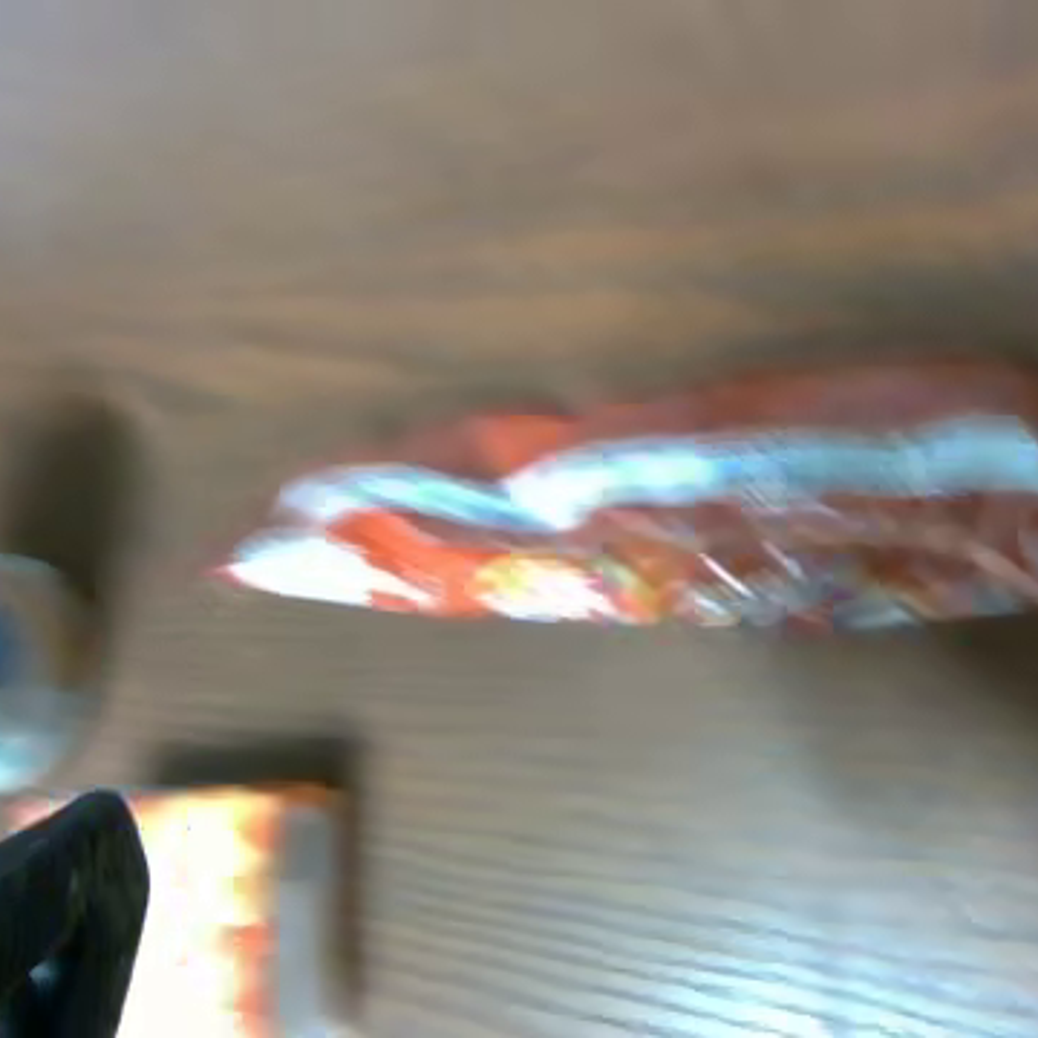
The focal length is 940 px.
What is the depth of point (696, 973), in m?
0.171
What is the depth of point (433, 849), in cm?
20.2
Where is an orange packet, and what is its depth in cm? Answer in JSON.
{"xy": [722, 534], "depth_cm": 18.3}
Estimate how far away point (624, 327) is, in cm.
20.7
